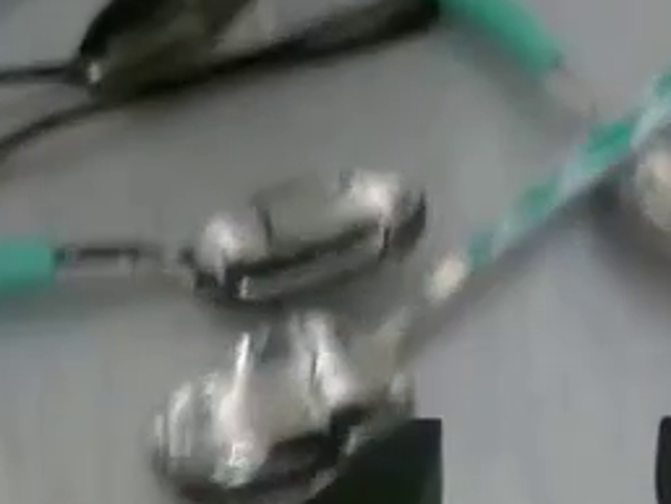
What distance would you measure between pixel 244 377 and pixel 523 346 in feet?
0.22

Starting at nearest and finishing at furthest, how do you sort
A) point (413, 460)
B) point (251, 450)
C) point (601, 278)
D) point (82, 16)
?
point (413, 460) < point (251, 450) < point (601, 278) < point (82, 16)

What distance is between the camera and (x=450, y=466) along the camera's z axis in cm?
17.8

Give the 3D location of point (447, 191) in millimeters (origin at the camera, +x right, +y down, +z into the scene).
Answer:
(30, -16, 224)

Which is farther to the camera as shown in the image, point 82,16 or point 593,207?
point 82,16

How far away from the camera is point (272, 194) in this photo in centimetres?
19.9

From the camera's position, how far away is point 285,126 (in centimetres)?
24.1

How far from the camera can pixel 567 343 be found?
19.4cm

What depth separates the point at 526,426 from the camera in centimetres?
18.2

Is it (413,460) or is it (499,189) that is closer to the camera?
(413,460)

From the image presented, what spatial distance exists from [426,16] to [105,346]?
0.444ft

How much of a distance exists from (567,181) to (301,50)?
91 millimetres

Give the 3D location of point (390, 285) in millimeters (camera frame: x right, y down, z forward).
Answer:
(14, 8, 206)

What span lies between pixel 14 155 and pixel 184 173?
0.147 ft

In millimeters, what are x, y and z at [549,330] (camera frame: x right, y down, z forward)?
(51, 19, 196)

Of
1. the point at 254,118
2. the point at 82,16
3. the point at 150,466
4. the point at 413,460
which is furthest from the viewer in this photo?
the point at 82,16

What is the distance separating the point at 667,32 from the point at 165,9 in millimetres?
148

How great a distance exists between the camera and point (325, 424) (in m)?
0.17

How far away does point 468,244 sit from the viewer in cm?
19.7

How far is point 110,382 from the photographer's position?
0.20 metres

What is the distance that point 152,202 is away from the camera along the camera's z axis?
227 millimetres

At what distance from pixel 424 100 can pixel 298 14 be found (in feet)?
0.17

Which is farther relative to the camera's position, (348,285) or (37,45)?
(37,45)
